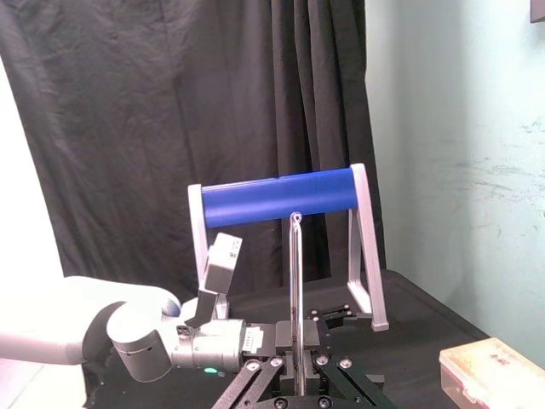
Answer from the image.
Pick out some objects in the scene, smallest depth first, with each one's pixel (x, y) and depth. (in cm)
1. clear plastic box: [488, 373], 37.6 cm
2. black curtain: [123, 106], 125.7 cm

